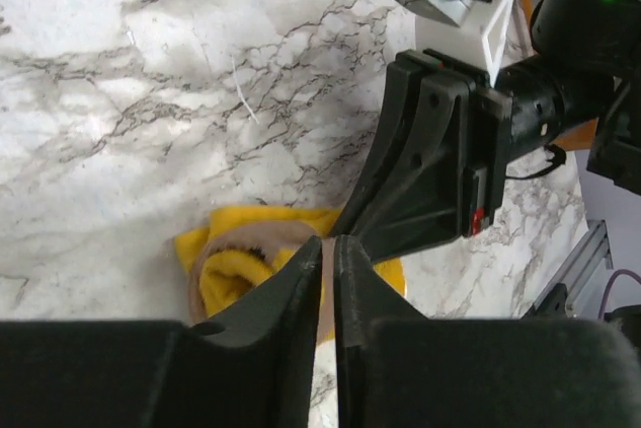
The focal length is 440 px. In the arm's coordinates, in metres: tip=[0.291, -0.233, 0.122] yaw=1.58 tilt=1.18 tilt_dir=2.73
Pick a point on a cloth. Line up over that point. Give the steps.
Cloth: pixel (234, 251)
Where the gripper would land: (201, 245)
Gap right in the image ≈ 0.008 m
Gap up in the image ≈ -0.002 m
Image right, in the arm's axes = (cos(yaw), sin(yaw)) = (cos(1.58), sin(1.58)) = (-0.009, 1.000)
Image up, in the arm's axes = (-sin(yaw), cos(yaw)) = (-1.000, -0.009)
Move = gap right * image right + gap up * image up = 0.008 * (-0.009, 1.000) + (-0.002) * (-1.000, -0.009) = (0.002, 0.008) m
Goal = tip + move = (0.291, -0.233) + (0.002, 0.008) = (0.293, -0.225) m
Length of the move = sqrt(0.002^2 + 0.008^2) = 0.008 m
Lined up before moving (within 0.02 m)? 0.008 < 0.02, so yes
